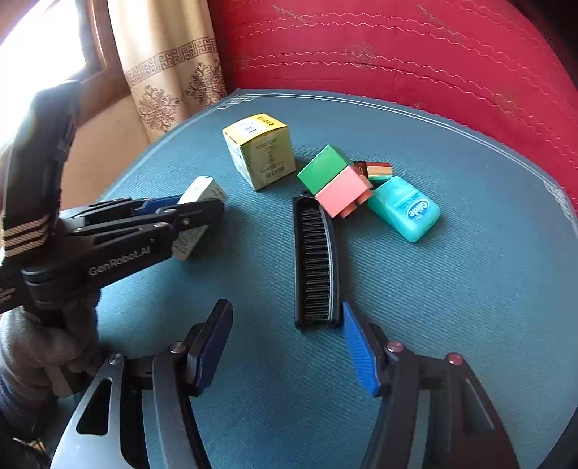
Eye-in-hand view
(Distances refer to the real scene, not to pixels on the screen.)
Q1. distance between the spot at 300,233 and the spot at 271,126?
A1. 3.5 inches

Q2. distance between the spot at 128,205 and the spot at 339,248?
A2. 6.4 inches

Q3. distance between the spot at 135,96 and the spot at 132,329?
A3. 22.5 inches

Q4. Estimate depth: the spot at 128,205.
A4. 5.5 inches

Q5. I want to know how far the spot at 268,357 is from the camera.
A5. 4.5 inches

Q6. which one is more distant the spot at 135,96 or the spot at 132,329
A6. the spot at 135,96

